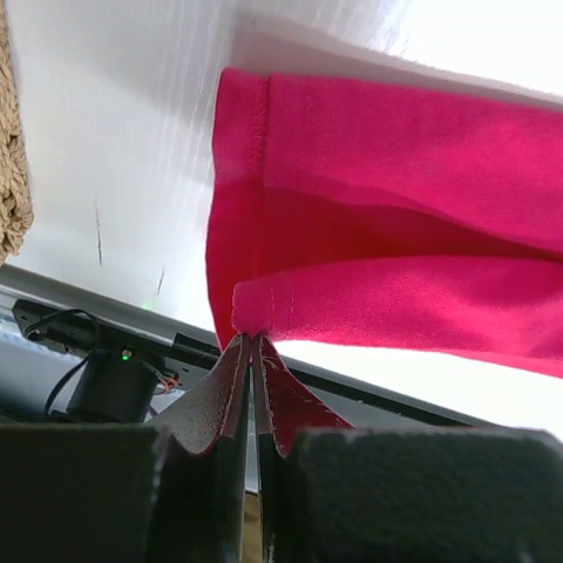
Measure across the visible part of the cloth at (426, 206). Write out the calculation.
Real size ~ 10.2 cm
Edge pixels: (411, 347), (439, 92)
Size in pixels = sqrt((439 - 411)**2 + (347 - 92)**2) = 257 px
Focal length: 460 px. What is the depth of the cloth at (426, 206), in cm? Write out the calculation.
Distance = focal length * real size / size in pixels = 460 * 10.2 / 257 = 18.3 cm
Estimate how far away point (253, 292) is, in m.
0.169
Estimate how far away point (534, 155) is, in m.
0.151
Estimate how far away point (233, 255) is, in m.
0.193
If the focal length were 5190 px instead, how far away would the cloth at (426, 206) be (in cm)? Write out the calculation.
Distance = focal length * real size / size in pixels = 5190 * 10.2 / 257 = 206.0 cm
